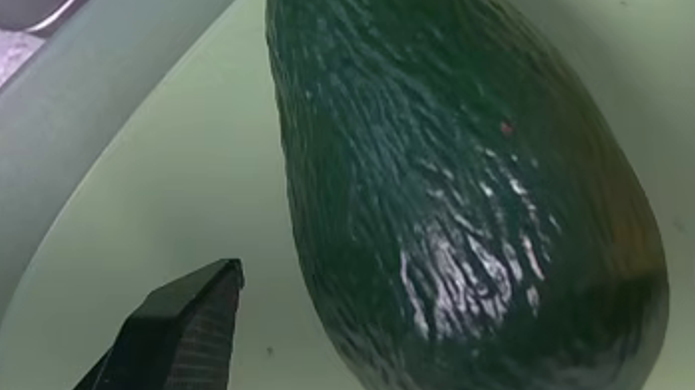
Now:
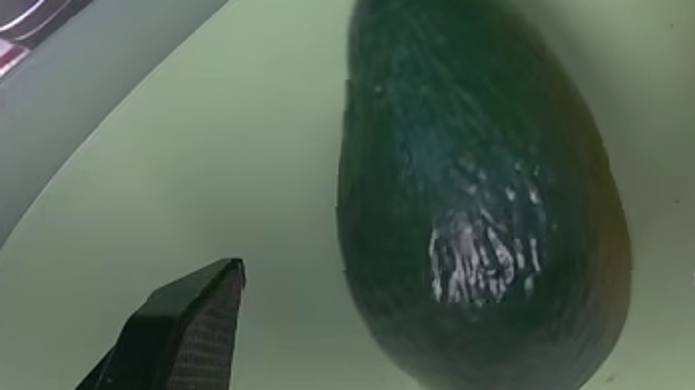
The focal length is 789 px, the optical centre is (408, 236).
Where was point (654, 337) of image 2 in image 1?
out of view
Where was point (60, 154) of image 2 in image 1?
[83, 157]
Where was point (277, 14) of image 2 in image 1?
out of view
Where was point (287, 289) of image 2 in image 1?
hidden
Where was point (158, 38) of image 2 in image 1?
[184, 18]
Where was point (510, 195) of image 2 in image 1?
moved
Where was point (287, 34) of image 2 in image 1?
hidden
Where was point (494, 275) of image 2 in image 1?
moved
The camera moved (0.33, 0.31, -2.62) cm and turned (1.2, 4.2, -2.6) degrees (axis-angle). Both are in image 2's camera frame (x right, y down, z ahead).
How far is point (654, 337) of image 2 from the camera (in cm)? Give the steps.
Same point in image 1: out of view, so can't triangulate
Depth ≈ 21.2 cm
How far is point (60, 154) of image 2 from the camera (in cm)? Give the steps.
Same point in image 1: (83, 157)
Lens distortion: small
Without the rotation = (83, 157) rotated by (-1.2, -4.2, 2.6) degrees = (18, 155)
Parallax in x = 18 - 60 = -42 px
Pixels from centre = 18 - 408 = -390 px
Depth = (focal length * move right - pixels from centre * move ahead) / parallax = (789 * 0.33 - (-390) * (-2.62)) / (-42) = (260.37 - 1021.8) / (-42) = -761.43 / (-42) = 18.1 cm
